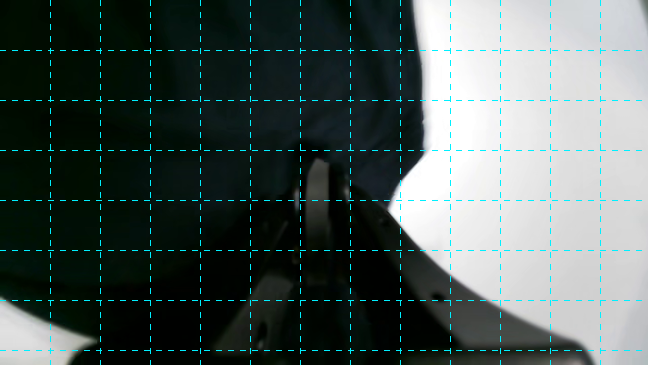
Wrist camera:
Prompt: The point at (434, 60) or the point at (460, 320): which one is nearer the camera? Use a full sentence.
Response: Between the point at (434, 60) and the point at (460, 320), the one more in the foreground is the point at (460, 320).

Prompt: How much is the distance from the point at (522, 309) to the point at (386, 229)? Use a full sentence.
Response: The distance from the point at (522, 309) to the point at (386, 229) is 212 mm.

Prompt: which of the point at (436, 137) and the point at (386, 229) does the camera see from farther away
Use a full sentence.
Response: From the camera's viewpoint, the farther of the point at (436, 137) and the point at (386, 229) is the point at (436, 137).

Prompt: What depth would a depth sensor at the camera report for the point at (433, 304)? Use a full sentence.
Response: In this image, the depth of the point at (433, 304) is roughly 52 mm.

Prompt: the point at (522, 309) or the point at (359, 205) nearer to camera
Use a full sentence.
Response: Depth-wise, of the point at (522, 309) and the point at (359, 205), the nearer is the point at (359, 205).

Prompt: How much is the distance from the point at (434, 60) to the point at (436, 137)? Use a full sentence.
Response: The estimated distance from the point at (436, 137) to the point at (434, 60) is 67 mm.

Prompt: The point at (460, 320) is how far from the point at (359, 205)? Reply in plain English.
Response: Straight-line distance, the point at (359, 205) to the point at (460, 320): 44 mm.

